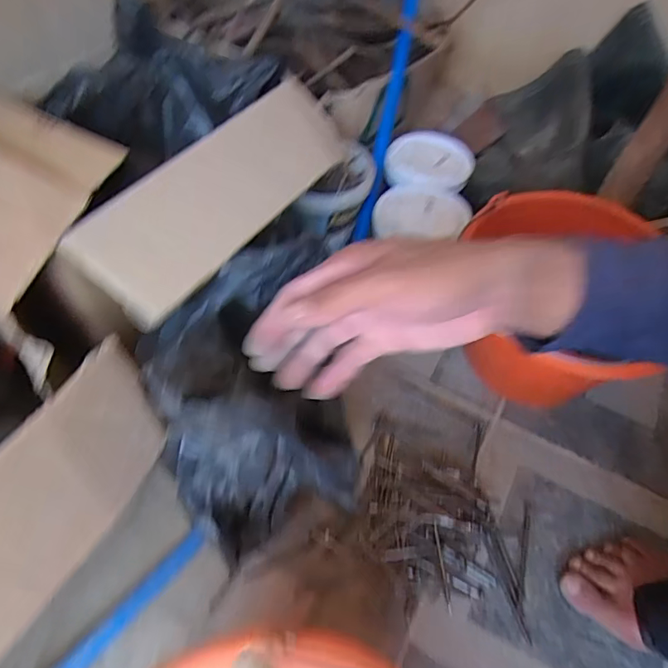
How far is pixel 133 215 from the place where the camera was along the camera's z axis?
0.406 metres

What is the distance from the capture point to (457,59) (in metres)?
0.800

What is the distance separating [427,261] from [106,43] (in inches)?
20.21

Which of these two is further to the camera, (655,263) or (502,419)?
(502,419)

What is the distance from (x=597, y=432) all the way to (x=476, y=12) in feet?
2.016

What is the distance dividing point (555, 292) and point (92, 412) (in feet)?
1.061

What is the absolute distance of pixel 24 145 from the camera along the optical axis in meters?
0.415

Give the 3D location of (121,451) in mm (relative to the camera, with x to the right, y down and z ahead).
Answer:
(-167, 92, 384)

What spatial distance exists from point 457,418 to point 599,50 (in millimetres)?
615

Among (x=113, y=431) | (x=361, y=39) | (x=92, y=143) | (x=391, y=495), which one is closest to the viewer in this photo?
(x=113, y=431)

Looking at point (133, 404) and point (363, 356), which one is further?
point (133, 404)

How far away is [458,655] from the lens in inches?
17.05

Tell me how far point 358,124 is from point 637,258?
18.82 inches

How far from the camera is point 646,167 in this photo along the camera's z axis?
591mm

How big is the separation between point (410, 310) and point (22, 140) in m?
0.379

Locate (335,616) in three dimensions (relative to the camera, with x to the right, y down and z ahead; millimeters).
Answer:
(1, 258, 447)

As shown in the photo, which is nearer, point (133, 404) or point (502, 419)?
point (133, 404)

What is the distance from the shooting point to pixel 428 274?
0.849ft

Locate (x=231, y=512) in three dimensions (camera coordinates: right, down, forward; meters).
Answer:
(-0.093, 0.163, 0.447)

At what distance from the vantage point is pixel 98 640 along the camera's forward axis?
42.1 centimetres

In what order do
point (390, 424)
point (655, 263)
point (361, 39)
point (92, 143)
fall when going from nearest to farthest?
point (655, 263) → point (92, 143) → point (390, 424) → point (361, 39)

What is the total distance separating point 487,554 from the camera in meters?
0.478

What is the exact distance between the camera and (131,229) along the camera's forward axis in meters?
0.403
